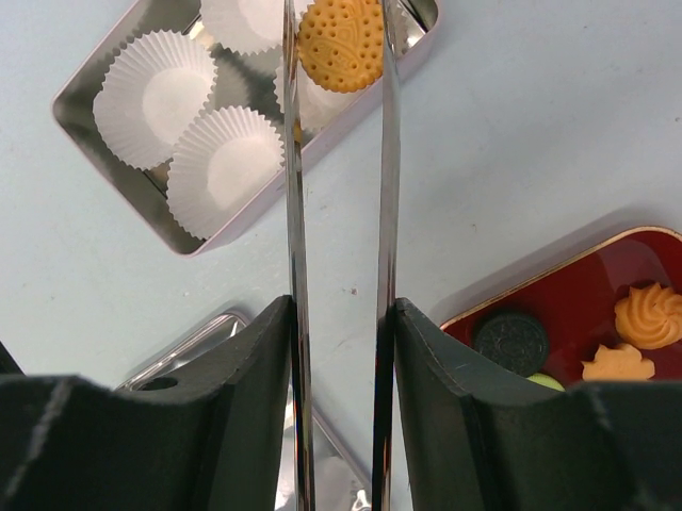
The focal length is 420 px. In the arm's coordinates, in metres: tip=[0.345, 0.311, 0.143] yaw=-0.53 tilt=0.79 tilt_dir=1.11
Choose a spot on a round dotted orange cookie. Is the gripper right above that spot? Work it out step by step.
Round dotted orange cookie: pixel (342, 31)
Spot straight below the gripper: (359, 264)
Error right in the picture: about -0.004 m
Error up in the picture: about 0.119 m
Picture right, in the arm's axes = (cos(yaw), sin(yaw)) = (cos(-0.53), sin(-0.53)) = (0.863, -0.506)
Picture up, in the arm's axes = (-sin(yaw), cos(yaw)) = (0.506, 0.863)
Move = error right * picture right + error up * picture up = -0.004 * (0.863, -0.506) + 0.119 * (0.506, 0.863) = (0.057, 0.105) m
Target = tip + move = (0.345, 0.311) + (0.057, 0.105) = (0.402, 0.416) m
Length of the move = sqrt(0.057^2 + 0.105^2) = 0.119 m
Lined up (within 0.02 m)? 0.119 >= 0.02, so no
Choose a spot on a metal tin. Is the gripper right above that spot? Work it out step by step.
Metal tin: pixel (143, 188)
Spot straight below the gripper: (359, 264)
Error right in the picture: about -0.125 m
Error up in the picture: about 0.049 m
Picture right, in the arm's axes = (cos(yaw), sin(yaw)) = (cos(-0.53), sin(-0.53)) = (0.863, -0.506)
Picture up, in the arm's axes = (-sin(yaw), cos(yaw)) = (0.506, 0.863)
Move = error right * picture right + error up * picture up = -0.125 * (0.863, -0.506) + 0.049 * (0.506, 0.863) = (-0.083, 0.106) m
Target = tip + move = (0.345, 0.311) + (-0.083, 0.106) = (0.262, 0.417) m
Length of the move = sqrt((-0.083)^2 + 0.106^2) = 0.135 m
Lined up (within 0.02 m)? 0.135 >= 0.02, so no
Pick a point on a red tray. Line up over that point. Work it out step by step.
Red tray: pixel (571, 297)
Spot straight below the gripper: (359, 264)
Error right in the picture: about 0.133 m
Error up in the picture: about -0.021 m
Picture right, in the arm's axes = (cos(yaw), sin(yaw)) = (cos(-0.53), sin(-0.53)) = (0.863, -0.506)
Picture up, in the arm's axes = (-sin(yaw), cos(yaw)) = (0.506, 0.863)
Move = error right * picture right + error up * picture up = 0.133 * (0.863, -0.506) + (-0.021) * (0.506, 0.863) = (0.104, -0.085) m
Target = tip + move = (0.345, 0.311) + (0.104, -0.085) = (0.449, 0.226) m
Length of the move = sqrt(0.104^2 + (-0.085)^2) = 0.134 m
Lined up before moving (within 0.02 m)? 0.134 >= 0.02, so no
